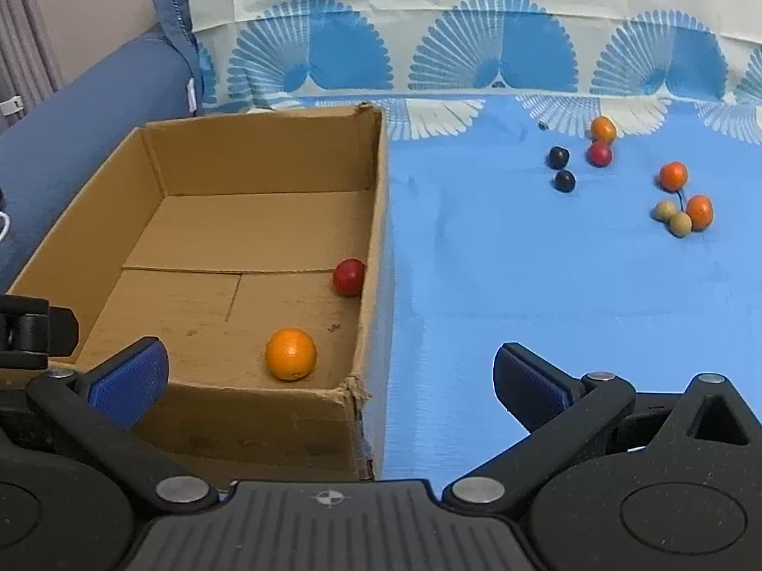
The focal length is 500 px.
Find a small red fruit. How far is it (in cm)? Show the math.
Pixel: (349, 276)
Edge pixels: (345, 298), (350, 258)
Size in the image = sqrt((350 - 345)**2 + (298 - 258)**2) = 40 px
Actual size ~ 3.5 cm
Depth = focal length * actual size / size in the image = 500 * 3.5 / 40 = 43.8 cm
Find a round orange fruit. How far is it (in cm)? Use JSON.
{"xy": [291, 353], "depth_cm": 35.2}
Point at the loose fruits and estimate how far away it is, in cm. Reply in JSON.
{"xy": [600, 154], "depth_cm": 56.5}
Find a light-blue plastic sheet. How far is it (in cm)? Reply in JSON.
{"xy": [572, 315], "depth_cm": 41.0}
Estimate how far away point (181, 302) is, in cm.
45.5
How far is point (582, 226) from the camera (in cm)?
49.7
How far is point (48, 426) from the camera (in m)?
0.075
